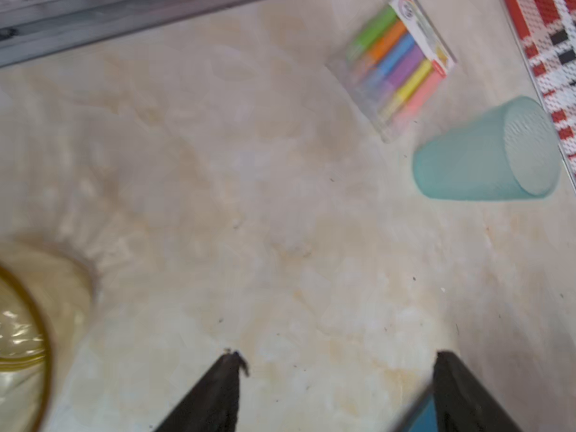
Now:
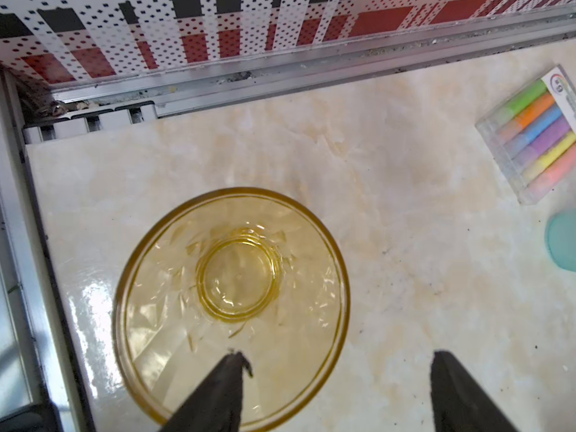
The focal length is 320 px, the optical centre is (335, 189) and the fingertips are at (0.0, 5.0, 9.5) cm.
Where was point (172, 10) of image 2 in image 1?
out of view
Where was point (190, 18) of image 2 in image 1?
out of view
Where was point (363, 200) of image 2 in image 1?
[198, 173]
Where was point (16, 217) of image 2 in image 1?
out of view
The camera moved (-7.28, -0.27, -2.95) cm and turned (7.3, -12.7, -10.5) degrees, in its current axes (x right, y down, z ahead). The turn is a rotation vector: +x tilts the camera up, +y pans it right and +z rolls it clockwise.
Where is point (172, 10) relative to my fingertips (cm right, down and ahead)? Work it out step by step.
Same point in image 1: out of view, so can't triangulate
Estimated depth: about 23.7 cm
Right of the camera: about -12.1 cm
Down from the camera: about -12.4 cm
From the fingertips = (right, down, depth) - fingertips = (-12.1, -12.4, 23.7) - (0.0, 5.0, 9.5) = (-12.1, -17.4, 14.2) cm
If I closed now, would that point be between the fingertips? no
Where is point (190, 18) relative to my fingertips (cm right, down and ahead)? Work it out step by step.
Same point in image 1: out of view, so can't triangulate
Estimated depth: about 25.1 cm
Right of the camera: about -11.5 cm
Down from the camera: about -12.6 cm
From the fingertips = (right, down, depth) - fingertips = (-11.5, -12.6, 25.1) - (0.0, 5.0, 9.5) = (-11.5, -17.6, 15.6) cm
If I closed now, would that point be between the fingertips? no
